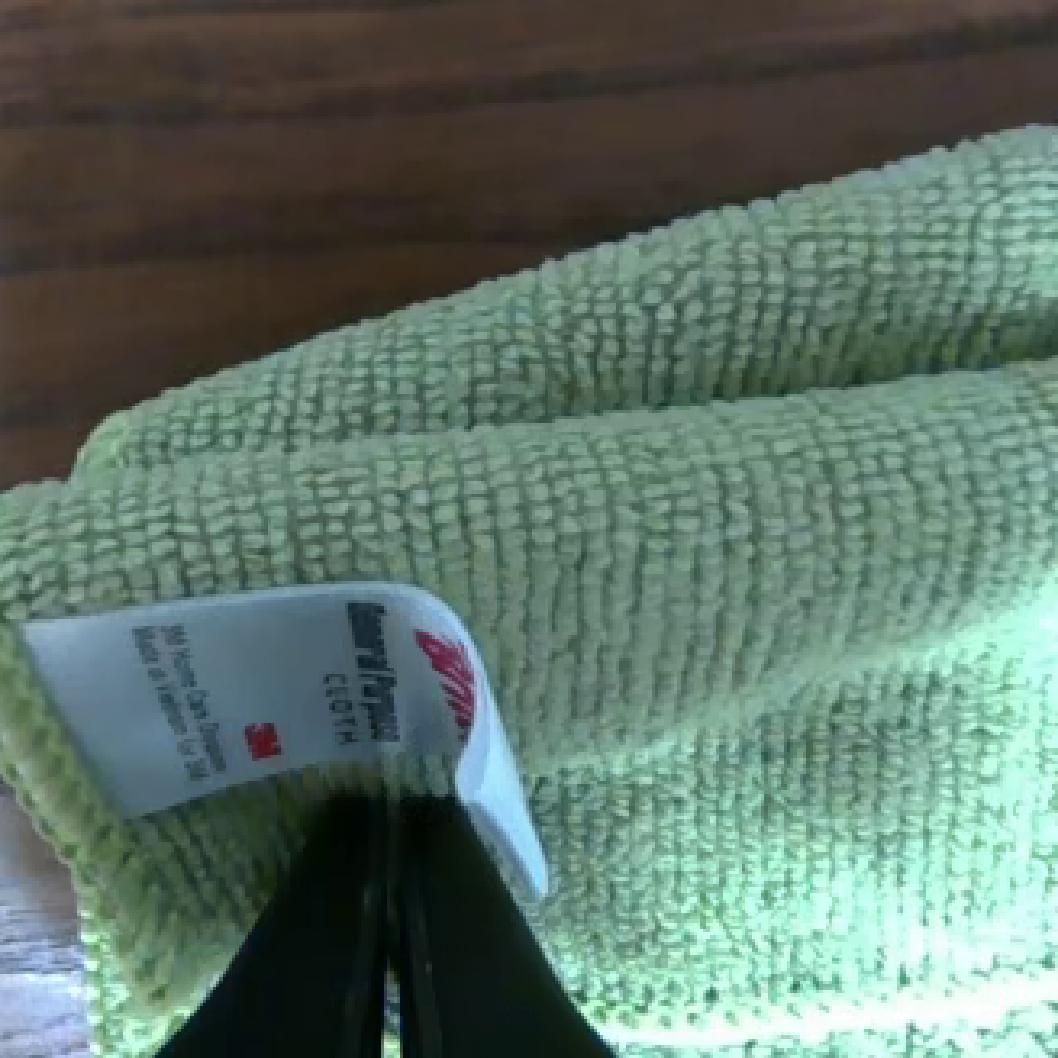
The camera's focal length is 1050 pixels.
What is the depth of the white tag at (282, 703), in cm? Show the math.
Real span ≈ 3.8 cm
Opposite edges: (35, 653), (512, 750)
Span in pixels = √((512 - 35)² + (750 - 653)²) = 487 px
Distance = focal length × real span / span in pixels = 1050 × 3.8 / 487 = 8.2 cm
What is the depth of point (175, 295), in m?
0.09
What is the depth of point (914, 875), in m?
0.09
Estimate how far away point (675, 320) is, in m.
0.08
